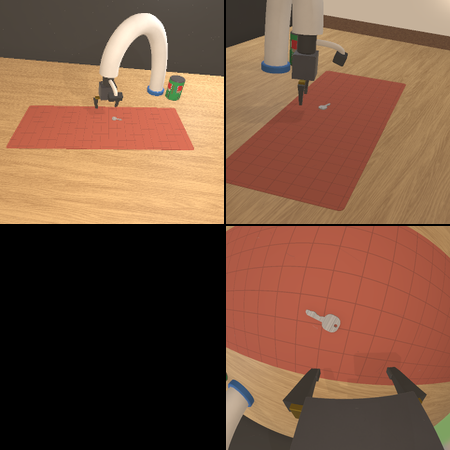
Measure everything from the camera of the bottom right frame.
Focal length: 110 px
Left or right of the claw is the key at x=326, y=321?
left
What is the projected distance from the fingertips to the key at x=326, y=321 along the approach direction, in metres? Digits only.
0.025
